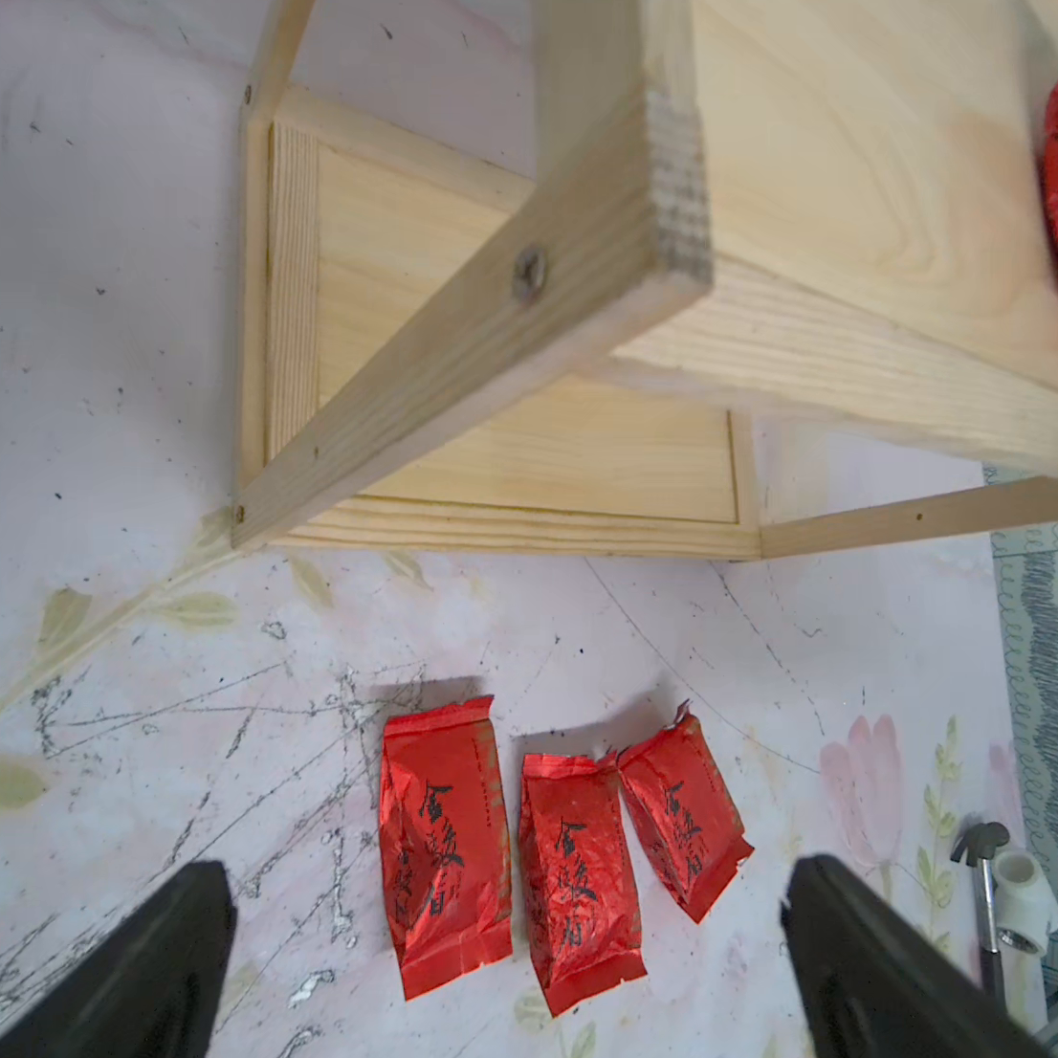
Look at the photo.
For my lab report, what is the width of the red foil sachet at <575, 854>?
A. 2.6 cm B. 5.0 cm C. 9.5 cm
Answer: B
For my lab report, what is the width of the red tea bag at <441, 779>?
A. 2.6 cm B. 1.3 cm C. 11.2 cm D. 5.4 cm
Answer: D
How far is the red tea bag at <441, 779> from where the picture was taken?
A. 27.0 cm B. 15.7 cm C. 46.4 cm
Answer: A
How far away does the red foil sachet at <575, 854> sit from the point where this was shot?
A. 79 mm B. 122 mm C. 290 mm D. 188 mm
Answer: C
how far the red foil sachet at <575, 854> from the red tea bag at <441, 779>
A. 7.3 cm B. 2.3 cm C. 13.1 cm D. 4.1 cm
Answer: A
